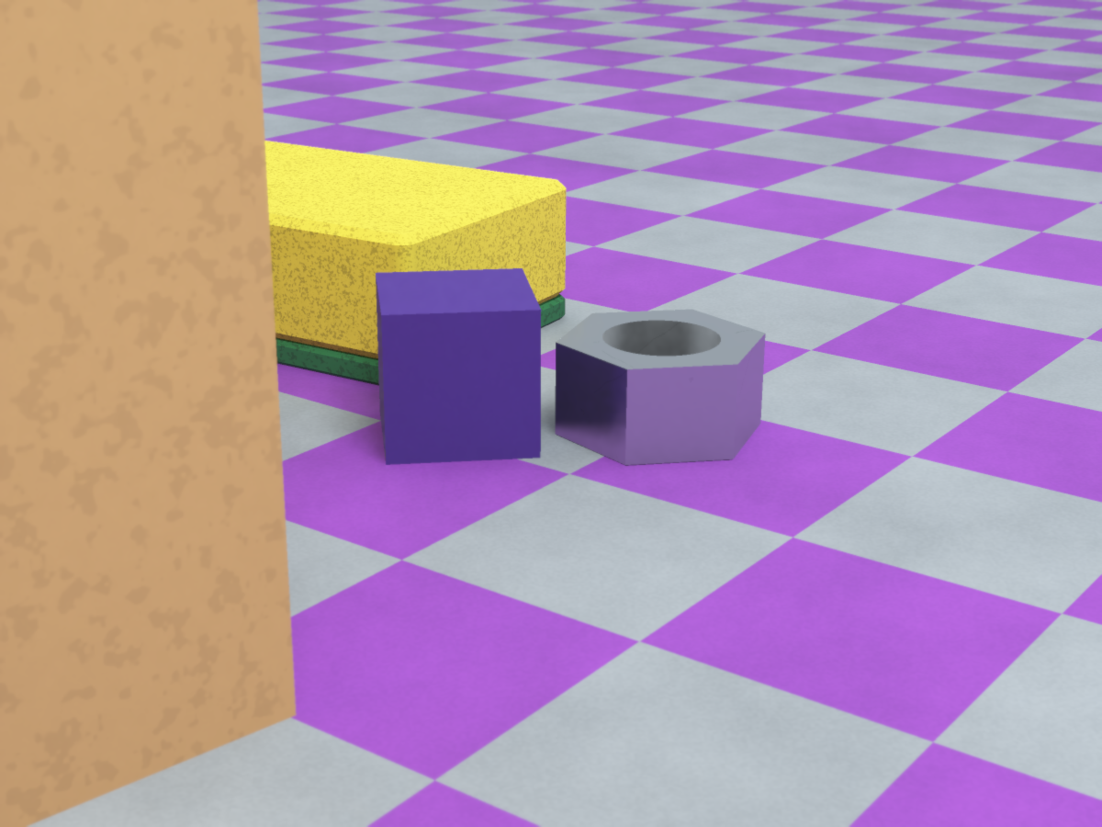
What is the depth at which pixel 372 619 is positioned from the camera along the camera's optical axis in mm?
270

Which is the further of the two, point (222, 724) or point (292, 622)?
point (292, 622)

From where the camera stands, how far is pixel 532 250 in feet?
1.33

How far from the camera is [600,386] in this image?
0.33 meters

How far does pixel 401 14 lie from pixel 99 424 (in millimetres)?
868

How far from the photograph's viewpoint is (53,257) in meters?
0.20

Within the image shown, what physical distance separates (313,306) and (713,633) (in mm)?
151

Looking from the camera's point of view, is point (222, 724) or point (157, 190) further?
point (222, 724)

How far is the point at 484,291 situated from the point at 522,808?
5.56 inches

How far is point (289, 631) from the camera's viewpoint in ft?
0.78

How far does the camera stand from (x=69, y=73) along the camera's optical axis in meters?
0.19

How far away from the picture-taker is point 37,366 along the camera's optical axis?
199 mm

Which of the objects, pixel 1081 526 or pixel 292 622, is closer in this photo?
pixel 292 622

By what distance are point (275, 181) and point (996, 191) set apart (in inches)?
10.71

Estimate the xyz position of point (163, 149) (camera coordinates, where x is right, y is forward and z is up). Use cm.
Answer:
(-4.7, 20.3, 3.2)

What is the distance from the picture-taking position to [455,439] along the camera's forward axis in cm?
33.3

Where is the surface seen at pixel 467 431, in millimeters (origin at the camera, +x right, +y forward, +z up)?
(-17, 332, -4)
